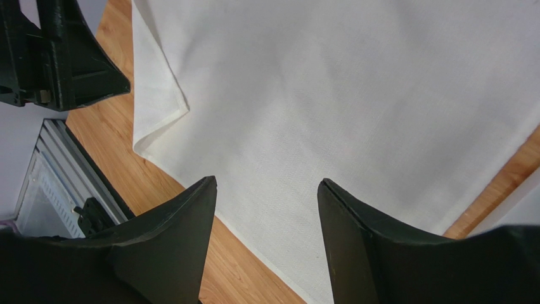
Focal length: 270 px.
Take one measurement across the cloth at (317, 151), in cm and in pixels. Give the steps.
Real size: about 44.7 cm
Edges: (135, 151), (514, 151)
Size in pixels = 514 - 135 = 379 px
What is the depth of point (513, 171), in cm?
21.1
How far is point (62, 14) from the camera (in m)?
0.183
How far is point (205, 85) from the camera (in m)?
0.350
